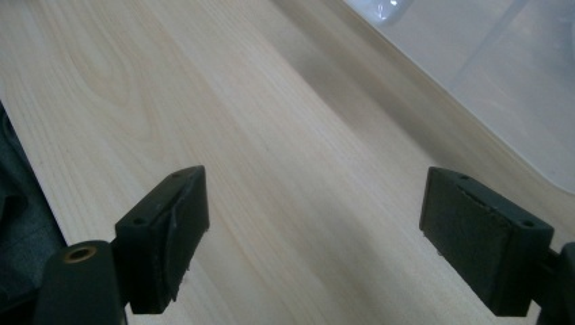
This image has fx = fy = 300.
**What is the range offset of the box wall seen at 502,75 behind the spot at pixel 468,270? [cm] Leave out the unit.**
9.1

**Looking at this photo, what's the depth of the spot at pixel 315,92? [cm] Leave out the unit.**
16.9

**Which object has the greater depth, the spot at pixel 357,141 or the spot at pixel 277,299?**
spot at pixel 357,141

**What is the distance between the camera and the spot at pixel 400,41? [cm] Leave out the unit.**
17.9

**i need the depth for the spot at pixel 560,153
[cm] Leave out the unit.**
15.0

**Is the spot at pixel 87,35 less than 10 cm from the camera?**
no

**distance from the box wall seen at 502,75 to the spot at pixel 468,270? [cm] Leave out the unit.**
14.2

